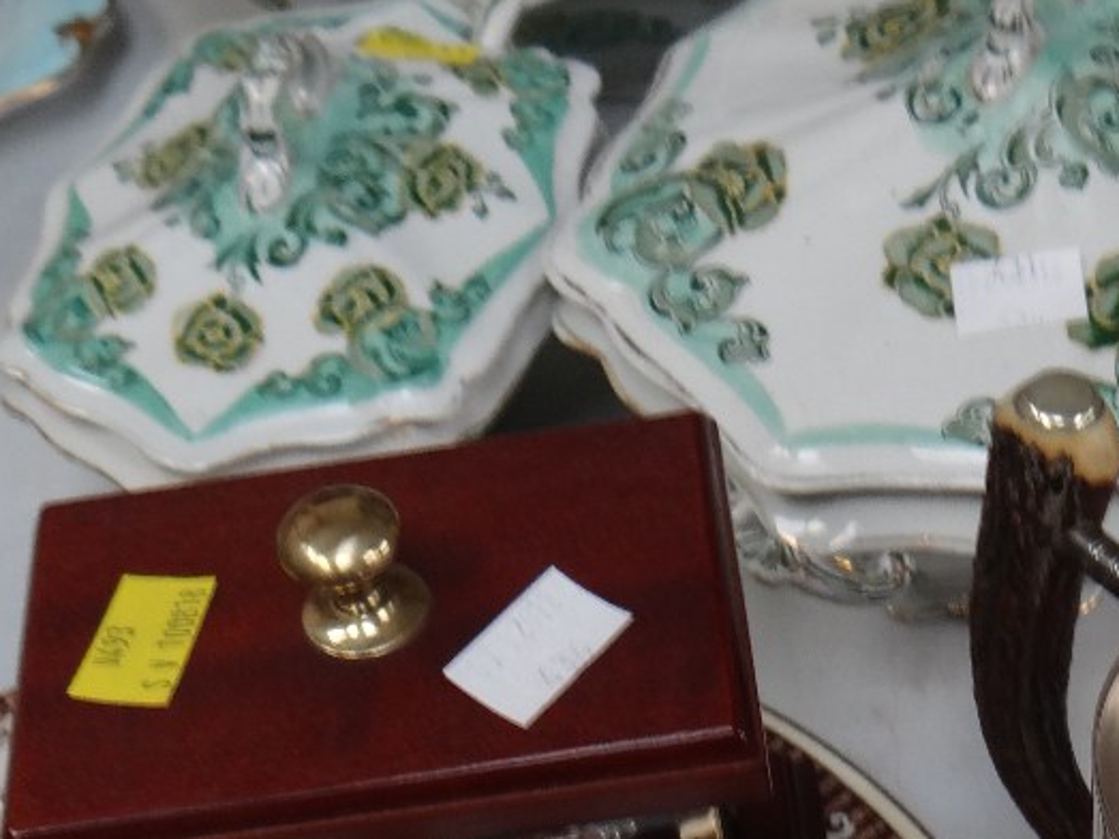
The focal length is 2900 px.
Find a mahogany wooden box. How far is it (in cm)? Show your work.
Position in the image: (428, 752)
Endpoints: (26, 683), (814, 812)
Span in pixels = sqrt((814 - 26)^2 + (812 - 683)^2) = 798 px
Real span ≈ 15.1 cm
Distance = focal length * real span / span in pixels = 2900 * 15.1 / 798 = 54.9 cm
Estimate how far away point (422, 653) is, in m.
0.54
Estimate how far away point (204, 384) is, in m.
0.67
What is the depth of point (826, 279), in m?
0.64
